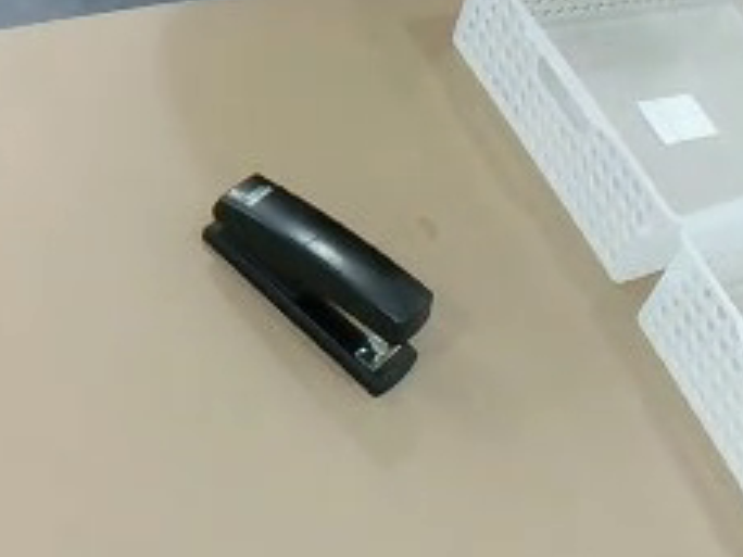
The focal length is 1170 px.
**How long would the black stapler be if I held it up to a ruler? Use millimeters. Answer in a sentence.**
It's 117 millimetres long.

**please estimate depth for the white basket at 682,70
Use millimeters. Answer in a sentence.**
It's roughly 753 millimetres from the lens.

